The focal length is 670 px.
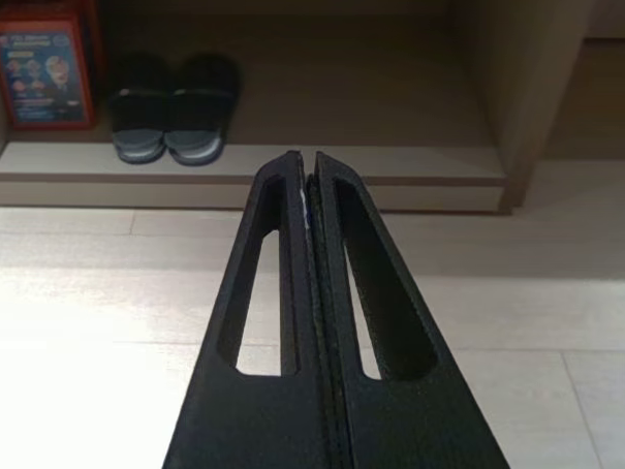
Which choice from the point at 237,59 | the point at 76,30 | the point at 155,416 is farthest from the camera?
the point at 237,59

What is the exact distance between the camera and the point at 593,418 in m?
0.847

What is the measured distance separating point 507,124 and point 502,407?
1.367 feet

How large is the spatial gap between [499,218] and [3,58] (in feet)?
2.602

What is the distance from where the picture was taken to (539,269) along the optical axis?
100.8 cm

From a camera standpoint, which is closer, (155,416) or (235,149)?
(155,416)

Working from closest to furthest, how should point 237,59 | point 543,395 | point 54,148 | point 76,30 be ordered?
point 543,395
point 76,30
point 54,148
point 237,59

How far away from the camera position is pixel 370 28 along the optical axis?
1.307m

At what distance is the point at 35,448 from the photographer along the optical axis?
2.508ft

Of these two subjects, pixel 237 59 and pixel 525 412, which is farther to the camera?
pixel 237 59

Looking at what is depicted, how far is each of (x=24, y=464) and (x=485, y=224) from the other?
0.727 m

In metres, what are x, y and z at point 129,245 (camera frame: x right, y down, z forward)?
(-0.275, 0.015, 0.988)

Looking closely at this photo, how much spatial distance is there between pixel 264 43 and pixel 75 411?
75.8cm

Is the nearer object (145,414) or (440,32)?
(145,414)

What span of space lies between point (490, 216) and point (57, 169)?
2.202ft

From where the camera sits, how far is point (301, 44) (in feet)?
4.126

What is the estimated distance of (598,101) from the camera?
1.292 meters

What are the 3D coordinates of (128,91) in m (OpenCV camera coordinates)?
(-0.302, -0.235, 1.067)

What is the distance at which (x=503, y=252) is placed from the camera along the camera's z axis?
1.026m

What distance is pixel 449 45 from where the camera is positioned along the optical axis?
1.275 m

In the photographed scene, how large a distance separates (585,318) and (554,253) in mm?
116

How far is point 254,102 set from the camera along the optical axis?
1130 mm

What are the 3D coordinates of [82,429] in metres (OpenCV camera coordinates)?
(-0.276, 0.232, 0.789)
